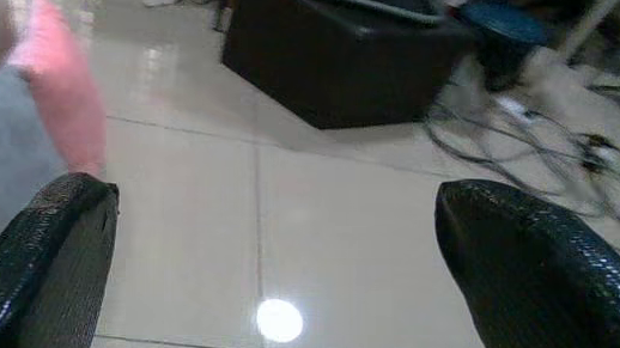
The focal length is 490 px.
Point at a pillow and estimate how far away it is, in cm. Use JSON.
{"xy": [50, 60], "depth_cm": 76.6}
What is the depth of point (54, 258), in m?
0.07
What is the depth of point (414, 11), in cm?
122.7
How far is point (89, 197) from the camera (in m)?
0.08
